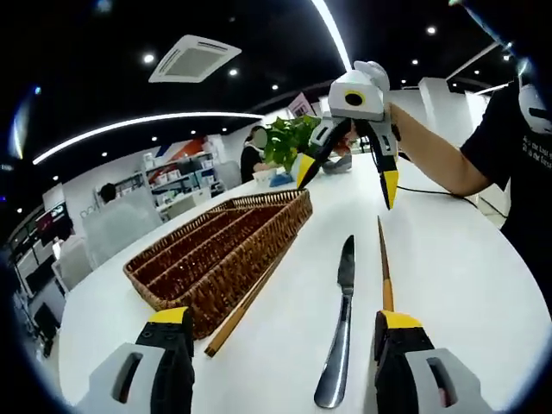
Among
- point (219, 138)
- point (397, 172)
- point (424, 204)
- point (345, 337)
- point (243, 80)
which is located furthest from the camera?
point (219, 138)

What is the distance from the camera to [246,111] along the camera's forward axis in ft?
13.461

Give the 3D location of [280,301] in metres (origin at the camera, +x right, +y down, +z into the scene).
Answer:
(-0.005, 0.080, 0.174)

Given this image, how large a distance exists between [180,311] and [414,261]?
0.729 feet

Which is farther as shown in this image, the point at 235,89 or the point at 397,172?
the point at 235,89

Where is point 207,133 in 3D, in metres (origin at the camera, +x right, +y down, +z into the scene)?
(-2.264, -2.614, 4.465)

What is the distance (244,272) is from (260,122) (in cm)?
539.3

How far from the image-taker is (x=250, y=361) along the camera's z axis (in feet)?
0.362

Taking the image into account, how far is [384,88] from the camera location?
162 mm

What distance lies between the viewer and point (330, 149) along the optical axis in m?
0.242

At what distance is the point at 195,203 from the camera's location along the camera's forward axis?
262.4cm

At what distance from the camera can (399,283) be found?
146mm

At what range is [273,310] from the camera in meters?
0.163

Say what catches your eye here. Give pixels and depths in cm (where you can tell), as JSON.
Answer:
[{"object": "table knife", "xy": [339, 334], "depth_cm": 11.8}, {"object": "potted plant", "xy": [290, 143], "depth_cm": 70.2}, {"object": "wicker cutlery basket", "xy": [232, 290], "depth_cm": 17.7}, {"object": "white table", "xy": [448, 259]}]

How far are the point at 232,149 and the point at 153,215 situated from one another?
4.863 metres

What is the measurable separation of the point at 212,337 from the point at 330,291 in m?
0.125

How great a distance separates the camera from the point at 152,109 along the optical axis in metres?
2.120

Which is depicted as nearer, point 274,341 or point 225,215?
point 274,341
